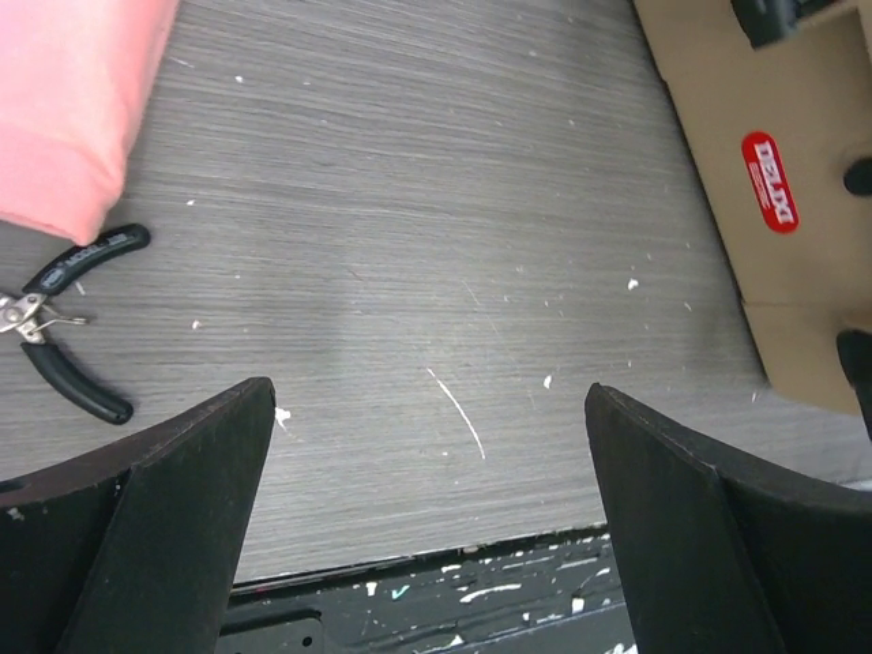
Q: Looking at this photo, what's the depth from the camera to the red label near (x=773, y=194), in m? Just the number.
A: 0.375
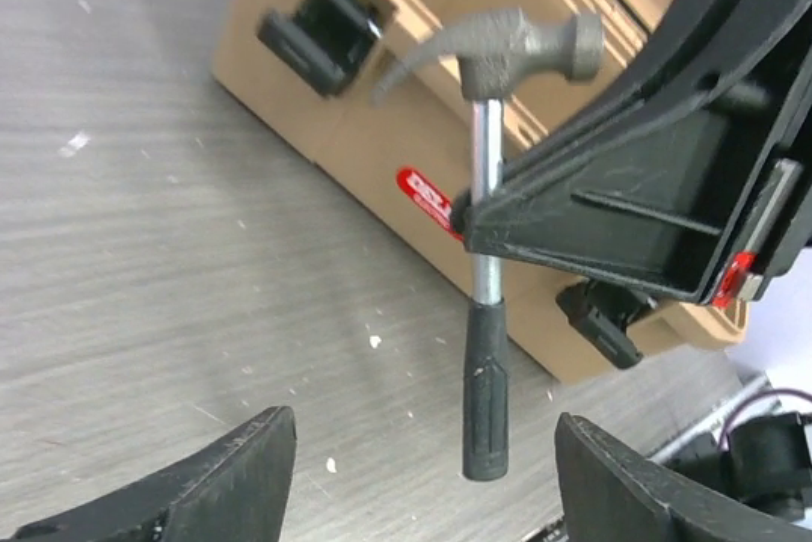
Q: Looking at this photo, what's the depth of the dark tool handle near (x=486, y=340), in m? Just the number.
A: 0.206
